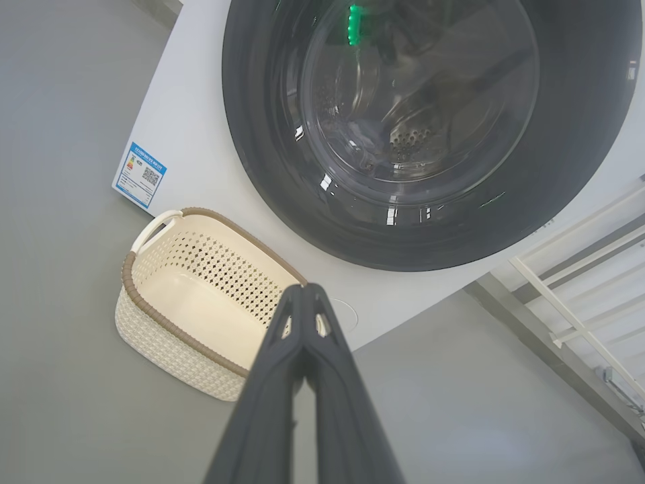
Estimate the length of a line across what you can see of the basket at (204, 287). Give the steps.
True span: about 22.3 cm
Opposite edges: (158, 365), (240, 228)
Apparent span = sqrt((240 - 158)^2 + (365 - 228)^2) = 160 px
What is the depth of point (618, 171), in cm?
39.0
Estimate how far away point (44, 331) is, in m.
0.386
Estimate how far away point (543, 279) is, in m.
1.369
